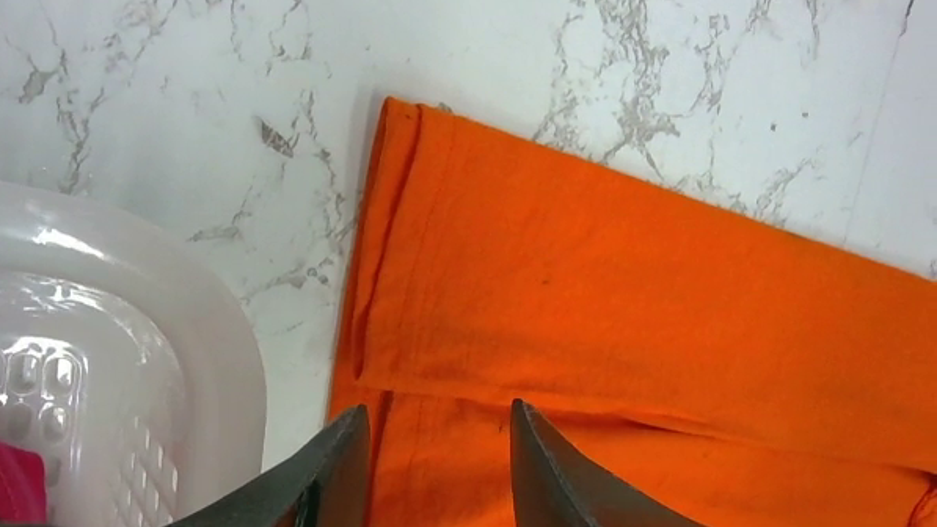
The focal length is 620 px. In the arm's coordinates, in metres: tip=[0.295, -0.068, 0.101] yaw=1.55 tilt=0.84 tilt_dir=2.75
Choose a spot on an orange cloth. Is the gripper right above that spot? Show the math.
Orange cloth: pixel (743, 366)
Going straight down, the gripper lands at: (350, 371)
Error right in the image ≈ 0.198 m
Error up in the image ≈ -0.011 m
Image right, in the arm's axes = (cos(yaw), sin(yaw)) = (cos(1.55), sin(1.55)) = (0.021, 1.000)
Image up, in the arm's axes = (-sin(yaw), cos(yaw)) = (-1.000, 0.021)
Move = error right * image right + error up * image up = 0.198 * (0.021, 1.000) + (-0.011) * (-1.000, 0.021) = (0.015, 0.198) m
New position = tip + move = (0.295, -0.068) + (0.015, 0.198) = (0.310, 0.130) m
Distance to move = sqrt(0.015^2 + 0.198^2) = 0.199 m
Lined up (within 0.02 m)? 0.199 >= 0.02, so no
